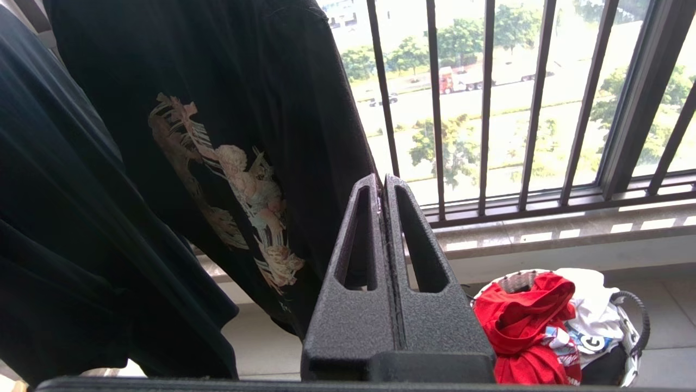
The spot at (561, 50) has a depth from the camera of 84 cm.
The real-world distance between the spot at (518, 213) and the spot at (551, 238) is approximately 12 cm.
Of the spot at (534, 59) and the spot at (624, 165), nearest the camera position is the spot at (534, 59).
Between the spot at (561, 50) and the spot at (624, 165), the distance is 46 cm.
The depth of the spot at (518, 213) is 114 cm.
